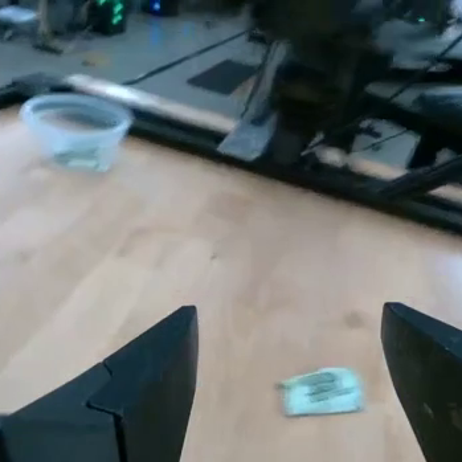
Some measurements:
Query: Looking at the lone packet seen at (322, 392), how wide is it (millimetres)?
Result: To fit around the lone packet seen at (322, 392), the fingers should spread 30 millimetres.
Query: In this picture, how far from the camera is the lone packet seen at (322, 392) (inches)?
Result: Seen from the camera, the lone packet seen at (322, 392) lies at a depth of 11.1 inches.
